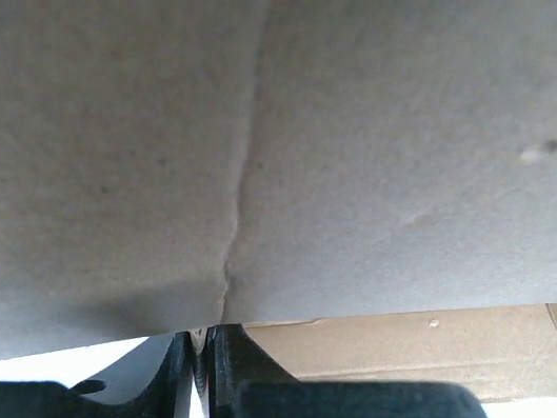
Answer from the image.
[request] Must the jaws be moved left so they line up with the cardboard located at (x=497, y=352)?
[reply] no
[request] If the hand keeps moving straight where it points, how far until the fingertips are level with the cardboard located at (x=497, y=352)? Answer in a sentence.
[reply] Moving straight along its axis, the tool tip reaches the level of the cardboard located at (x=497, y=352) after 0.014 m.
